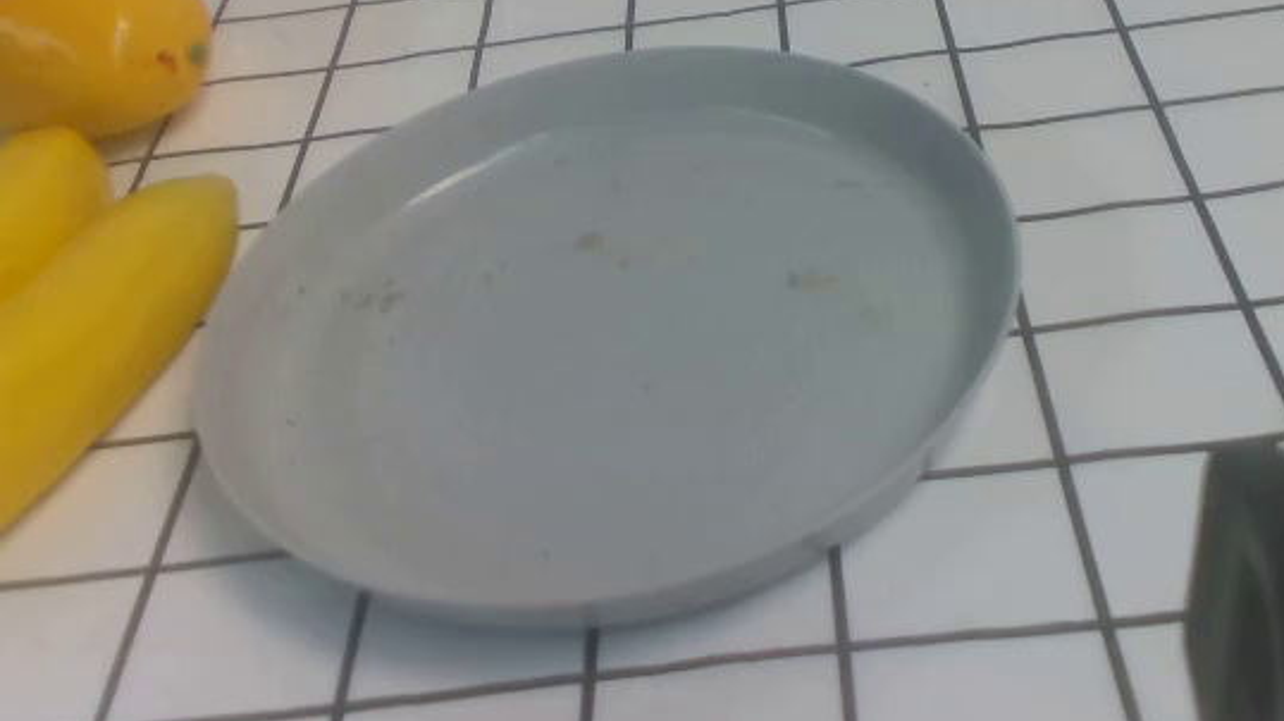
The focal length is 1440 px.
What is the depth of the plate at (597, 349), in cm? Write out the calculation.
True span ≈ 18.9 cm
Edges: (201, 433), (1016, 248)
Apparent span = √((1016 − 201)² + (433 − 248)²) = 836 px
Distance = focal length × true span / apparent span = 1440 × 18.9 / 836 = 32.6 cm
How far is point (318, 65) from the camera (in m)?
0.479
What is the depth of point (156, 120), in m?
0.463
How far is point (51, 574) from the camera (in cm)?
32.0
